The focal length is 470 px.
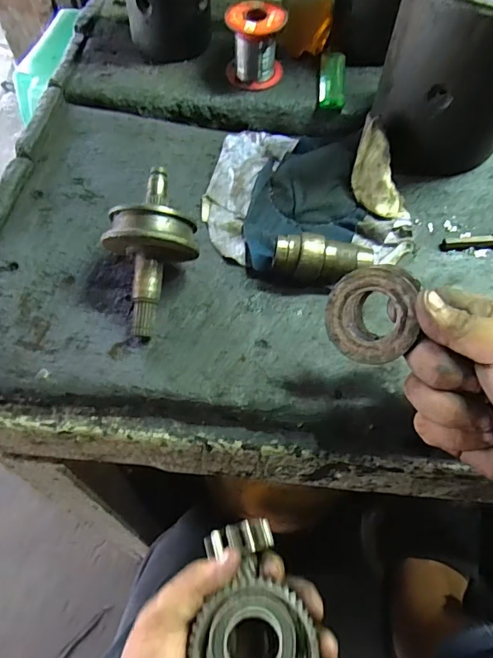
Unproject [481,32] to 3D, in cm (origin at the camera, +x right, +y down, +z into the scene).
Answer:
(14.6, -18.5, 28.9)

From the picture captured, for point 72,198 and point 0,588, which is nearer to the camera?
point 72,198

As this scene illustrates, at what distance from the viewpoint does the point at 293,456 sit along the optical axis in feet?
1.016

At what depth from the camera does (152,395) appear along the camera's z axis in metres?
0.296

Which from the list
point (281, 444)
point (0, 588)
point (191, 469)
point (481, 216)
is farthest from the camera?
point (0, 588)

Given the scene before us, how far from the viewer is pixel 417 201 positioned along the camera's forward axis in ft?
1.252

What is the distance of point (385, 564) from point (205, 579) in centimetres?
56.1

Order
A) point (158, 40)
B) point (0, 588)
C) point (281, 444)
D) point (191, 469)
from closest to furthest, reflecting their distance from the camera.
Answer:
point (281, 444)
point (191, 469)
point (158, 40)
point (0, 588)

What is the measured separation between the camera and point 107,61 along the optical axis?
44.7 centimetres

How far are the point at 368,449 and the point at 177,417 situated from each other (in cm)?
12.6

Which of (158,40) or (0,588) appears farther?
(0,588)

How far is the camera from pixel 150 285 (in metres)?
0.310

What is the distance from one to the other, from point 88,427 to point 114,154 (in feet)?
0.757

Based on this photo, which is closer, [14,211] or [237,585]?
[237,585]

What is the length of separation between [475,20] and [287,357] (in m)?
0.239

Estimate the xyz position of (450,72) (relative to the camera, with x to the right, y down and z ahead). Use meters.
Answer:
(0.139, -0.175, 0.316)

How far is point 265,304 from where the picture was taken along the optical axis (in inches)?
13.21

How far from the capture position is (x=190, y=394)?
0.296m

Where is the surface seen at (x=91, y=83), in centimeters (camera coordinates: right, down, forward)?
(-14.4, -22.8, 43.0)

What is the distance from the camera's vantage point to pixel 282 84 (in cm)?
43.9

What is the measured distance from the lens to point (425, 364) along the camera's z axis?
0.234 metres

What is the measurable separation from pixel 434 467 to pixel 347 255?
151mm

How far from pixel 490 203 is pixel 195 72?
29.6 centimetres
